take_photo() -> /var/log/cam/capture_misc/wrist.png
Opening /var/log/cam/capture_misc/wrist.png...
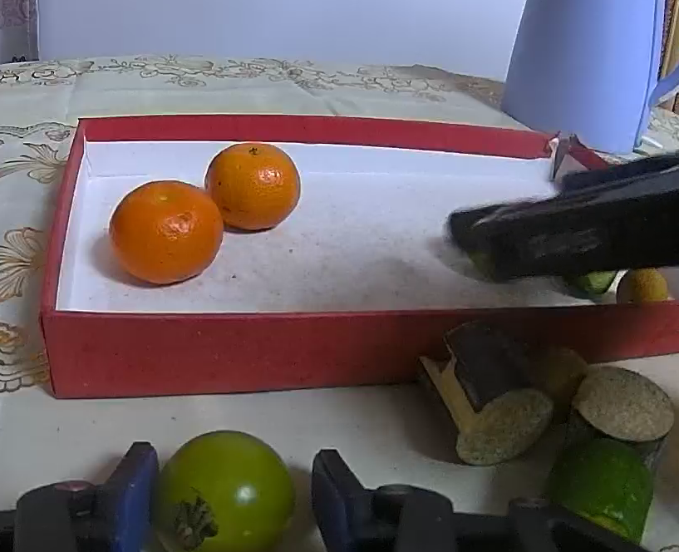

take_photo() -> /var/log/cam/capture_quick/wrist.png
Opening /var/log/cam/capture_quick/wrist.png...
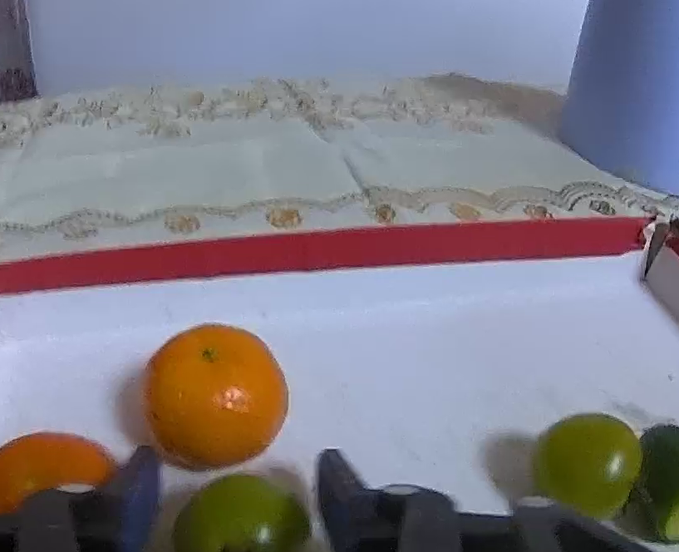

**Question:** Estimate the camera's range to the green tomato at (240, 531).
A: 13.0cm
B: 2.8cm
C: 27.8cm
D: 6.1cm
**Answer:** A

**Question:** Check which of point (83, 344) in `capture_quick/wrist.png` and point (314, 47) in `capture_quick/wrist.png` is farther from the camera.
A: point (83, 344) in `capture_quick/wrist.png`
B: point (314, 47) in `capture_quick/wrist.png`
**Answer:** B

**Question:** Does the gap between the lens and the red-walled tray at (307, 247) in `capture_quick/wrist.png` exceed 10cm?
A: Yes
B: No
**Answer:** A

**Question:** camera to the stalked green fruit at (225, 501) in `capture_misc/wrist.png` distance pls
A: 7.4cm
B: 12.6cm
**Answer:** B

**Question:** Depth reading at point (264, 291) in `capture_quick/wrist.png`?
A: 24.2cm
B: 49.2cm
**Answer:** A

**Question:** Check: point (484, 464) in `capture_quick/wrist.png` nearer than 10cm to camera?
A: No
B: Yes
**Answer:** A

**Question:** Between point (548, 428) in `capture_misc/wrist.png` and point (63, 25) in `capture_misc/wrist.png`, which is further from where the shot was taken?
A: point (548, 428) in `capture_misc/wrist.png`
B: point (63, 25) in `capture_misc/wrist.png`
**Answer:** B

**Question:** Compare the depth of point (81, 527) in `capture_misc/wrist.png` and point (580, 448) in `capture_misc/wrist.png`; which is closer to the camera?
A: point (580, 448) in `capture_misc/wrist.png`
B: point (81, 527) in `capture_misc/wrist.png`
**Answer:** B

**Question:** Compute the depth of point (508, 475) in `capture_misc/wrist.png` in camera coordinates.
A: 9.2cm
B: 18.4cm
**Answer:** B

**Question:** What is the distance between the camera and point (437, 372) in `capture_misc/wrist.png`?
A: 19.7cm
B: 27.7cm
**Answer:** A

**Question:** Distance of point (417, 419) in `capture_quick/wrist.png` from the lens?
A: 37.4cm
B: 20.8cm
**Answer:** B

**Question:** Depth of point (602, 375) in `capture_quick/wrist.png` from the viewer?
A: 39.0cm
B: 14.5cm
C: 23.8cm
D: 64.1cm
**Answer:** C

